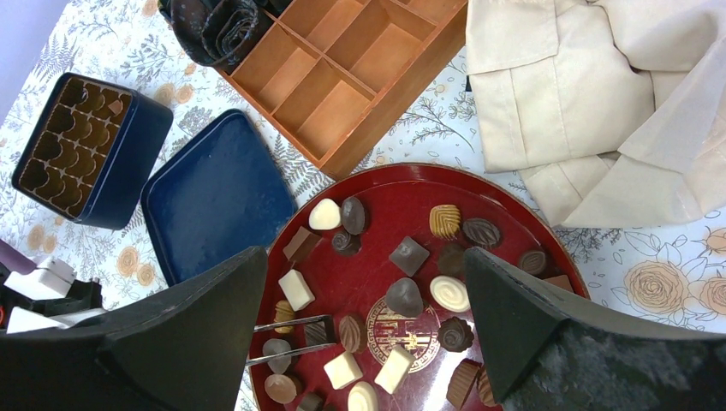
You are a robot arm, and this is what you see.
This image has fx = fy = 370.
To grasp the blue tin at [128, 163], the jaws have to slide left.
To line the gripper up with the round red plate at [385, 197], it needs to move 0.02 m right.
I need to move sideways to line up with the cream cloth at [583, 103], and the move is 0.17 m right.
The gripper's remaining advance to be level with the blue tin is 0.27 m.
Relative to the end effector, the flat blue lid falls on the left.
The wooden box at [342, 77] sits 0.29 m from the gripper's fingertips.
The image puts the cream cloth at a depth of 0.28 m.
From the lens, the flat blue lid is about 0.45 m away.
